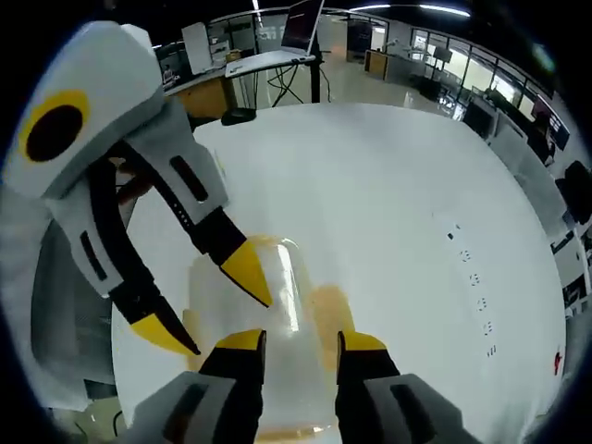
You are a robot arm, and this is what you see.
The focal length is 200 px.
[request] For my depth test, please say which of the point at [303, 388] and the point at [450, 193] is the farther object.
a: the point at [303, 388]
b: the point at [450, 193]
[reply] b
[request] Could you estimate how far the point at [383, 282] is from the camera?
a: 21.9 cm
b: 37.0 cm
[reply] a
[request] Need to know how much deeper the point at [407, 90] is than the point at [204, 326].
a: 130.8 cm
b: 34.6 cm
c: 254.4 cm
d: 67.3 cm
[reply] c
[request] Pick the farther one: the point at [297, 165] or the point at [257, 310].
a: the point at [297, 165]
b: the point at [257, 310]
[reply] a
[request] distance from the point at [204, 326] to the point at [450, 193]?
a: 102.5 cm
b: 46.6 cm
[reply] b
